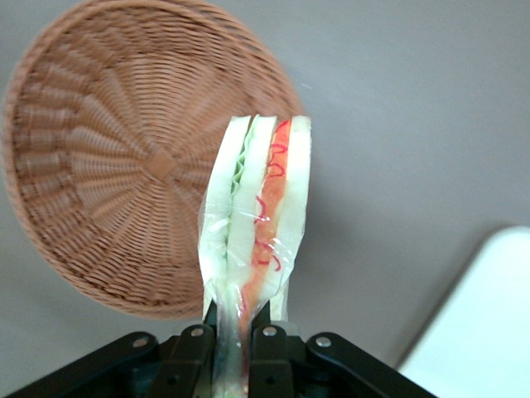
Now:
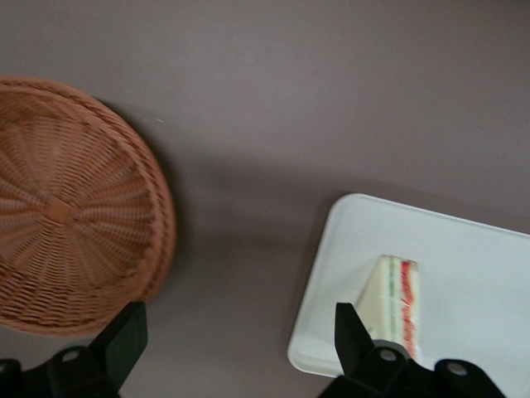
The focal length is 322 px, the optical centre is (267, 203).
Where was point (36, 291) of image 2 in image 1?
[107, 251]
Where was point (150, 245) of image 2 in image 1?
hidden
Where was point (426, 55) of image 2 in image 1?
out of view
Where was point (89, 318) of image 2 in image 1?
[162, 300]
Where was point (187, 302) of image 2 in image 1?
hidden
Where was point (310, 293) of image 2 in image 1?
[426, 339]
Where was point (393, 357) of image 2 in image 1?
on the gripper
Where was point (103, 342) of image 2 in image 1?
on the gripper
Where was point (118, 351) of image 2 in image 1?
on the gripper
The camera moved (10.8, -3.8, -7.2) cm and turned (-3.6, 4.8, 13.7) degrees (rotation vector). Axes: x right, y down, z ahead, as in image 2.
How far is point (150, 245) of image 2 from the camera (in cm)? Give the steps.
Same point in image 1: hidden, so can't triangulate
Depth by eye ≈ 39.1 cm
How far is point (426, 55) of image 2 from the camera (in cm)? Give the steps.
Same point in image 1: out of view, so can't triangulate
Depth by eye ≈ 36.2 cm
